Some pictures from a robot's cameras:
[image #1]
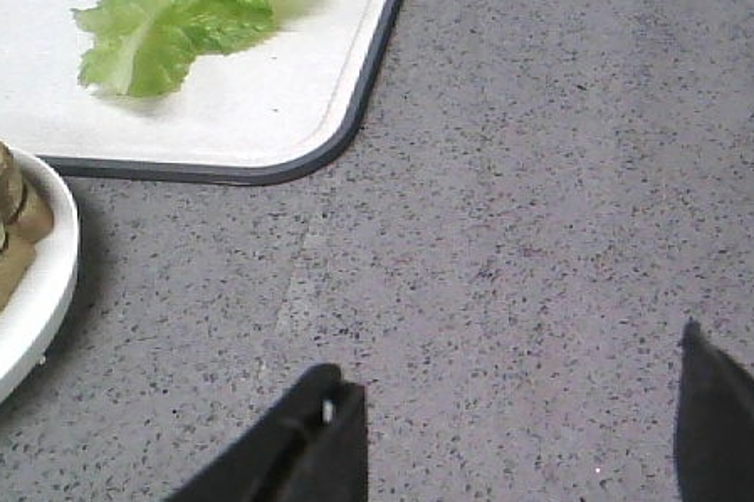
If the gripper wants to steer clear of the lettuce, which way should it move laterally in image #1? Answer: right
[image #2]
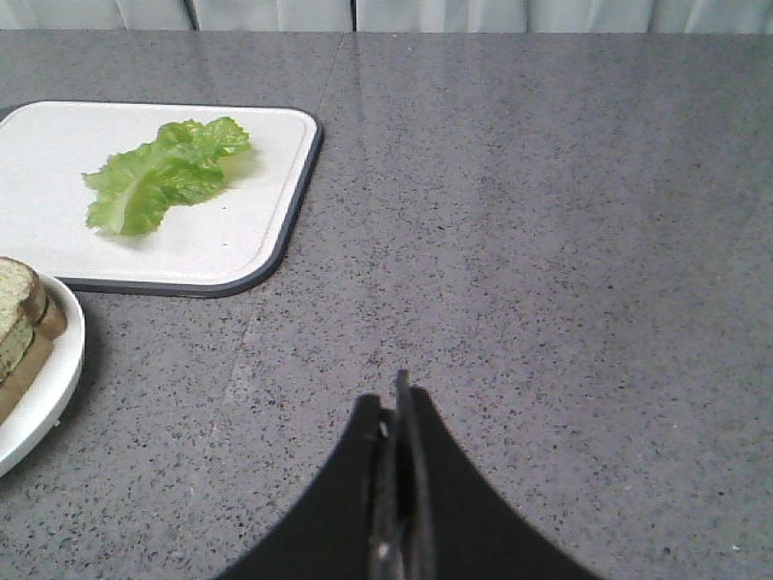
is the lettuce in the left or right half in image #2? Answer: left
